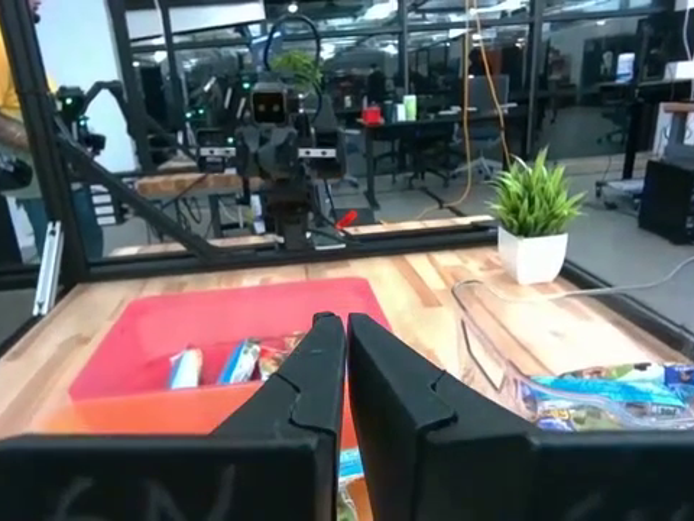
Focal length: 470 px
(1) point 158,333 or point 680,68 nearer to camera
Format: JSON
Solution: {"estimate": "point 158,333"}
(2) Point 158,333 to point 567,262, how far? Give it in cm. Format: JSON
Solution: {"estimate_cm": 54}
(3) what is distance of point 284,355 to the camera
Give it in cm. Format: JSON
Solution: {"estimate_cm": 46}
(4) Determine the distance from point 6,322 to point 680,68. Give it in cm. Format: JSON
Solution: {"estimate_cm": 478}
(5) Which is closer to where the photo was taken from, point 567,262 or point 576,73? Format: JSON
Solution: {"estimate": "point 567,262"}
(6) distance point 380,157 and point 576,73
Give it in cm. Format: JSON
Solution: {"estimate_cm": 188}
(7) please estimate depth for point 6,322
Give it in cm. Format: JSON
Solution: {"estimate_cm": 251}
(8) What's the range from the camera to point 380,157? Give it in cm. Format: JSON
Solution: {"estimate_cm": 446}
